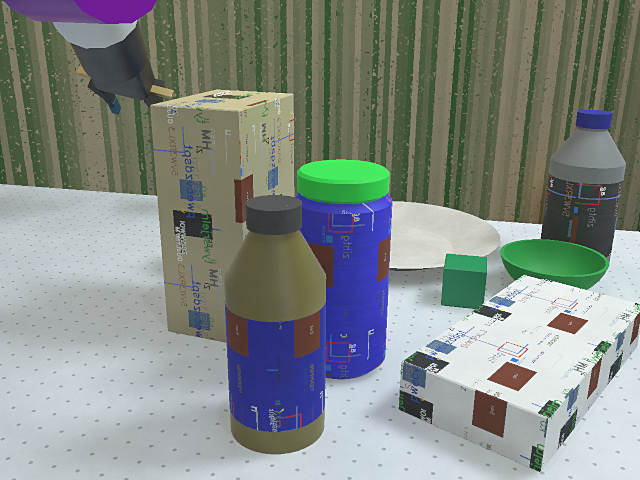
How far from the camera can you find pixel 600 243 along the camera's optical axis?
613 millimetres

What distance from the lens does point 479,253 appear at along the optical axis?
0.62 meters

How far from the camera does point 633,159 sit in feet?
10.76

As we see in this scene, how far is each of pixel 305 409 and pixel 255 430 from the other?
3.0 centimetres

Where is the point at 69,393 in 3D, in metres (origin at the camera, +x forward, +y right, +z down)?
(0.427, -0.162, 0.099)

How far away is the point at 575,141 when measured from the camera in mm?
603

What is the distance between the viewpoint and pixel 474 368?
0.39 meters

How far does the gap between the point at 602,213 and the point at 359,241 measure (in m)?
0.31

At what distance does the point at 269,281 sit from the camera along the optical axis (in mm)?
339

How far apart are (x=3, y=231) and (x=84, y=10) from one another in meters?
0.33

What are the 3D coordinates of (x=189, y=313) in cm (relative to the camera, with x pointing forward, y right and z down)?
(49.4, -9.8, 5.5)

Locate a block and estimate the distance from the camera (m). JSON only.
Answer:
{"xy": [464, 281], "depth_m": 0.542}

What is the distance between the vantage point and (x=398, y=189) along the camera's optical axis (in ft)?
10.14

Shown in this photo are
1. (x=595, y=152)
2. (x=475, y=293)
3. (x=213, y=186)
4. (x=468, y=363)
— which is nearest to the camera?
(x=468, y=363)

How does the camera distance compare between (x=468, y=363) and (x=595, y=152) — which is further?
(x=595, y=152)

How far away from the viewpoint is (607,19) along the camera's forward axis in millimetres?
3010

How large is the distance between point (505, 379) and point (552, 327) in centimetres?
8.2

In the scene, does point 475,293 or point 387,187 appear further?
point 475,293

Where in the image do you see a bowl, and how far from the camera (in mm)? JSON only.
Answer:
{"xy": [554, 262], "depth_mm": 615}
